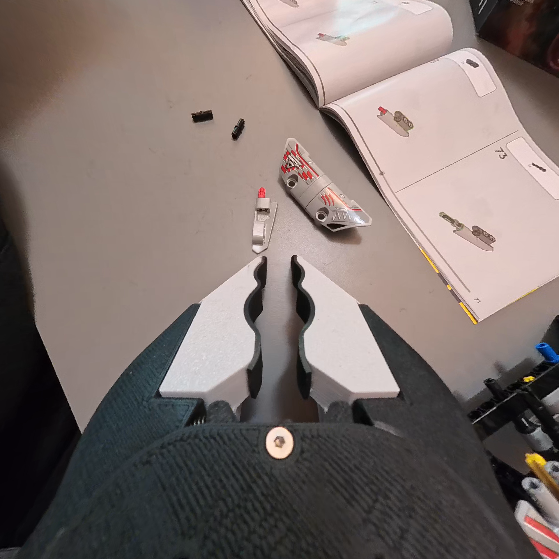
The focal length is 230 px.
The distance between the lens and the printed curved panel near (320, 187) is 0.155 m.
The depth of the open instruction booklet near (438, 181) is 0.170 m.
Between point (240, 28) and the table near (136, 196), the one closer to the camera is the table near (136, 196).
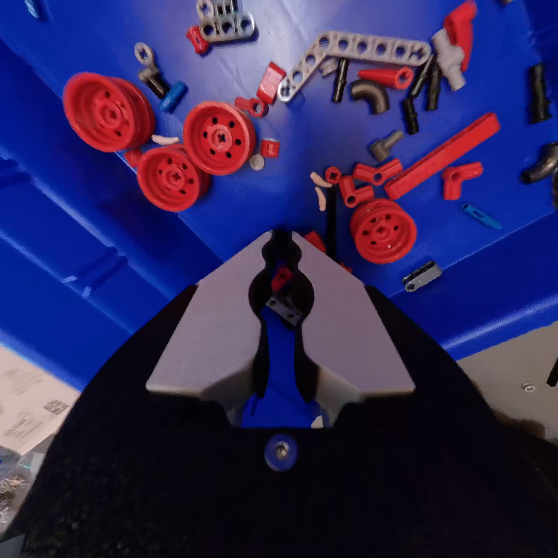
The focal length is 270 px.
The distance between the lens and the bent grey beam near (352, 51) is 0.109 m.
The depth of the dark grey beam near (283, 308) is 0.186 m.
Between the blue bin near (62, 273) and the long red beam near (441, 161), the one closer to the camera is the blue bin.
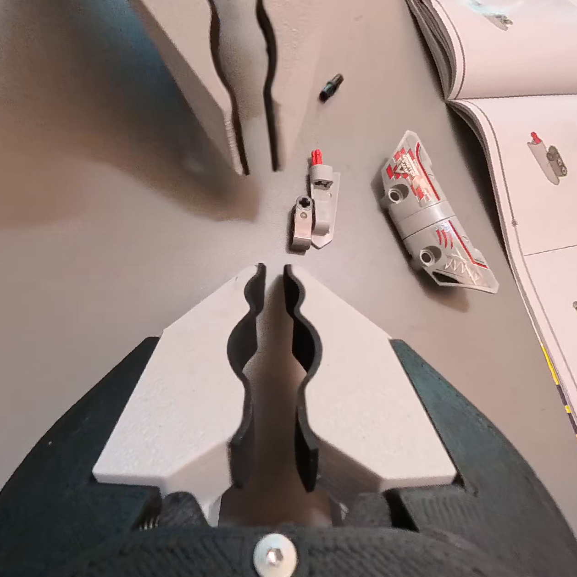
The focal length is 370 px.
The distance between the lens and the small assembly near (315, 211) is 0.164 m.
The depth of the black pin near (331, 87) is 0.189 m.
Between point (74, 291) and point (235, 34), the one closer to the camera is point (74, 291).
